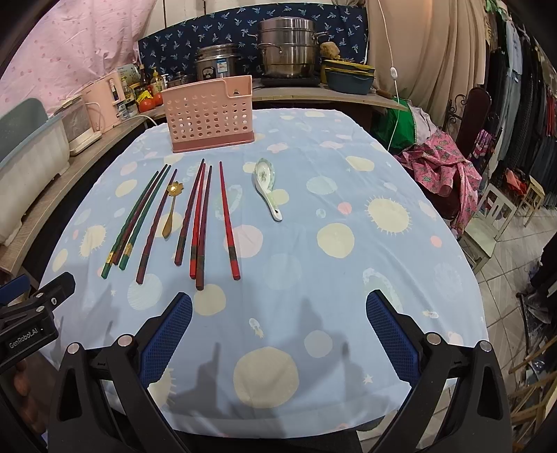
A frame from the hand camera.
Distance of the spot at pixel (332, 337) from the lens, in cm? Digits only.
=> 16.8
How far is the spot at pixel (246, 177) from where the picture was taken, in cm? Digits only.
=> 33.1
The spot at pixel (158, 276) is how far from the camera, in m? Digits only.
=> 0.213
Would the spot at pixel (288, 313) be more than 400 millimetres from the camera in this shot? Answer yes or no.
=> no
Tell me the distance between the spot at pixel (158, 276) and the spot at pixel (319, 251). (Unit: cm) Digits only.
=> 18.4
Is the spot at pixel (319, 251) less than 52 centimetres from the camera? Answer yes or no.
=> yes
